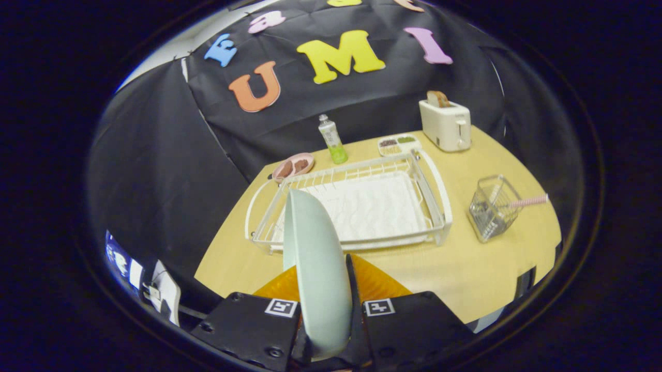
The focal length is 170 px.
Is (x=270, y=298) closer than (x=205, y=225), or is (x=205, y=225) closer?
(x=270, y=298)

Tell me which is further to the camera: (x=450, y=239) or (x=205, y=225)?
(x=205, y=225)

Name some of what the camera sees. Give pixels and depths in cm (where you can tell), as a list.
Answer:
- pink-and-white striped handle (527, 201)
- pale blue-green round plate (315, 268): 8.7 cm
- clear wire-mesh basket (491, 209)
- cream toaster (446, 124): 38.1 cm
- light wooden table (465, 268)
- white wire dish rack (356, 206)

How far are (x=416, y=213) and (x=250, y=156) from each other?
3.271 feet

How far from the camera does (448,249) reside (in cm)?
23.5

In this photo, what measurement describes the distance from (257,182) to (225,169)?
377 mm

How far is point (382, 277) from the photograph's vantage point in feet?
0.335

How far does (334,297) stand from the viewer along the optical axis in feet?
0.245

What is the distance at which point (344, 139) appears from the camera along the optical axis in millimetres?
819

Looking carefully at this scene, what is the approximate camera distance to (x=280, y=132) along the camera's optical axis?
2.688ft

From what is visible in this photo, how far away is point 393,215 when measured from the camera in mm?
353

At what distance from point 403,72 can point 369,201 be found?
2.235 ft

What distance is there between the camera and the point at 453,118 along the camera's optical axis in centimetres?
35.2

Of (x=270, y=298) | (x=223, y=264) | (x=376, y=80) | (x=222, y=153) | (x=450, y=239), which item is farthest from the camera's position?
(x=222, y=153)

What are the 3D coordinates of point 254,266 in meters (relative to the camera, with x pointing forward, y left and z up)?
(0.360, 0.218, -0.235)

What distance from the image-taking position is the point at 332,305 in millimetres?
70

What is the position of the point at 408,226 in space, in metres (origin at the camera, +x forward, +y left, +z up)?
(0.315, -0.151, -0.087)

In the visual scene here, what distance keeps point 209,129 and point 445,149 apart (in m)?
1.242
